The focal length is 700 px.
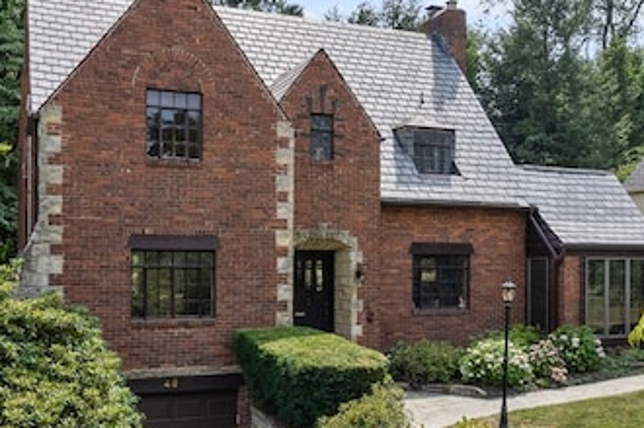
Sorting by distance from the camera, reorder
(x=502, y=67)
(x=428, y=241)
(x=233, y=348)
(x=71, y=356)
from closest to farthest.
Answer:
(x=71, y=356) < (x=233, y=348) < (x=428, y=241) < (x=502, y=67)

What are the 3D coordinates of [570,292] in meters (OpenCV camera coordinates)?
(5.85, 1.84, 16.30)

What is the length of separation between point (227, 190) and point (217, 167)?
1.51ft

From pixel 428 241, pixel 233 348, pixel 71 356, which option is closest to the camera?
pixel 71 356

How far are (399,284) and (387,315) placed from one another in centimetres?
74

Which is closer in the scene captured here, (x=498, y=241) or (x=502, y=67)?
(x=498, y=241)

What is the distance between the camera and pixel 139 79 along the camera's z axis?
12436mm

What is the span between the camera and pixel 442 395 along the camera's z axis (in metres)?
13.8

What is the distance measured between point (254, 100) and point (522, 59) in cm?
2260

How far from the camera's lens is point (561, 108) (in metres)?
32.0

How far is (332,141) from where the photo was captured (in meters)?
14.6

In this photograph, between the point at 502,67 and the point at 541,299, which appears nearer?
the point at 541,299

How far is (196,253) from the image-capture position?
12.8 meters

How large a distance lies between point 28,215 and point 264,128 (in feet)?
17.6

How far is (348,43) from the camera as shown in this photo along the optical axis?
17.8m

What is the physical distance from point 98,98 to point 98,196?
5.49 feet

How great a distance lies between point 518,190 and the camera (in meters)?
17.0

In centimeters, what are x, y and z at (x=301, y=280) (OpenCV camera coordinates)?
(-44, 144, 1512)

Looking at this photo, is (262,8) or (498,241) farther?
(262,8)

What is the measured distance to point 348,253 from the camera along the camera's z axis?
1472 cm

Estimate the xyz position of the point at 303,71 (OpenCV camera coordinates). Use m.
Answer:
(-0.38, -2.91, 14.53)

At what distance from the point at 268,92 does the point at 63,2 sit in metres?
5.25

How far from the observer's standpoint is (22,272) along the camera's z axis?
11702 mm
